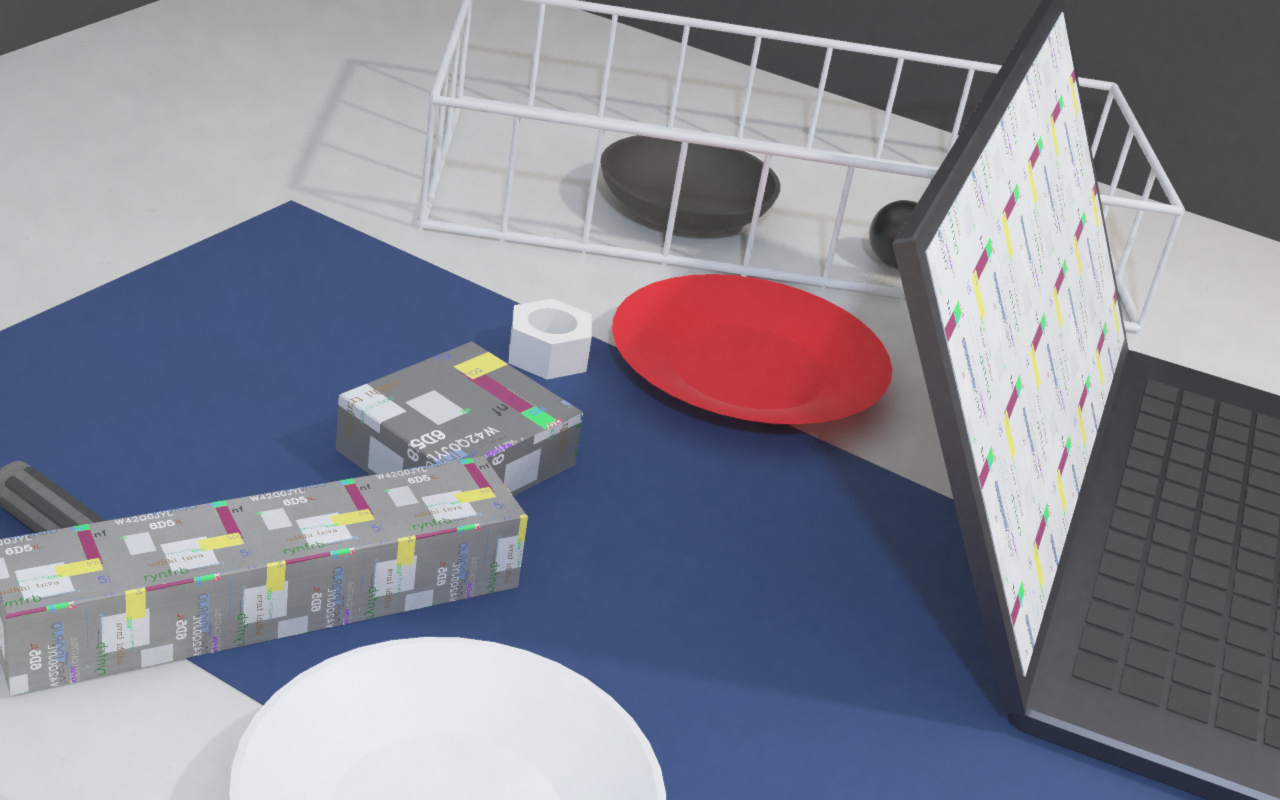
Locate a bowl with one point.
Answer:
(701,183)

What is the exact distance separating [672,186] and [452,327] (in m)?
0.224

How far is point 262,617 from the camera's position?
641 mm

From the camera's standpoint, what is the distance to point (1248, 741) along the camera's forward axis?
26.23 inches

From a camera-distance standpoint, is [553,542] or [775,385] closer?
[553,542]

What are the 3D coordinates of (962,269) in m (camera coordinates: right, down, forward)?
(0.120, -0.049, 0.637)

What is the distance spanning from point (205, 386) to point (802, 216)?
40.0 cm

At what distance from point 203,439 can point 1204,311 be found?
58.5cm

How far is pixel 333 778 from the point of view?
1.933ft

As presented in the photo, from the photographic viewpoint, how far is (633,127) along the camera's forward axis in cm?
91.0

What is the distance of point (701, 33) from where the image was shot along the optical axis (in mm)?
1236

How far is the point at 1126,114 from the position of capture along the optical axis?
103.8cm

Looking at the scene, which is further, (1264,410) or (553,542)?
(1264,410)

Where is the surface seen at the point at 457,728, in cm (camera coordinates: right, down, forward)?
(-6.6, 11.8, 61.8)

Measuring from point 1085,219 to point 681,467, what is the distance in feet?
0.798

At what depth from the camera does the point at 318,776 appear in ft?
1.922

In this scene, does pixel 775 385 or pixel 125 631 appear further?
pixel 775 385

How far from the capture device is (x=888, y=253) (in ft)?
3.195
